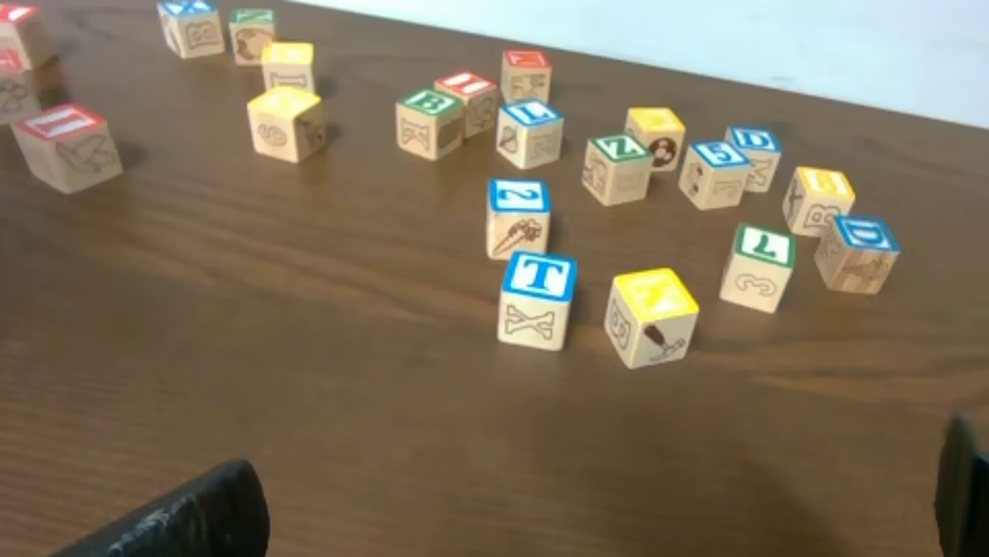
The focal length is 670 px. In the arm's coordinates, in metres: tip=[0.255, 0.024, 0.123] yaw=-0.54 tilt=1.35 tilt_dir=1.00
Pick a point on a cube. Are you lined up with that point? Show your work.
Cube: pixel (62, 137)
Going straight down, the gripper lands: below the image
Gap right in the image ≈ -0.251 m
Gap up in the image ≈ 0.239 m
Image right, in the arm's axes = (cos(yaw), sin(yaw)) = (cos(-0.54), sin(-0.54)) = (0.858, -0.514)
Image up, in the arm's axes = (-sin(yaw), cos(yaw)) = (0.514, 0.858)
Move = gap right × image right + gap up × image up = -0.251 × (0.858, -0.514) + 0.239 × (0.514, 0.858) = (-0.093, 0.334) m
New position = tip + move = (0.255, 0.024) + (-0.093, 0.334) = (0.162, 0.358) m
Distance to move = √((-0.093)² + 0.334²) = 0.347 m
Lined up (within 0.02 m)? 0.347 ≥ 0.02, so no
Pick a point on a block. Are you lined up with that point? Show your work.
Block: pixel (650, 308)
Going straight down, the gripper lands: below the image
Gap right in the image ≈ 0.035 m
Gap up in the image ≈ 0.164 m
Image right, in the arm's axes = (cos(yaw), sin(yaw)) = (cos(-0.54), sin(-0.54)) = (0.858, -0.514)
Image up, in the arm's axes = (-sin(yaw), cos(yaw)) = (0.514, 0.858)
Move = gap right × image right + gap up × image up = 0.035 × (0.858, -0.514) + 0.164 × (0.514, 0.858) = (0.114, 0.123) m
New position = tip + move = (0.255, 0.024) + (0.114, 0.123) = (0.369, 0.147) m
Distance to move = √(0.114² + 0.123²) = 0.168 m
Lined up (within 0.02 m)? 0.168 ≥ 0.02, so no
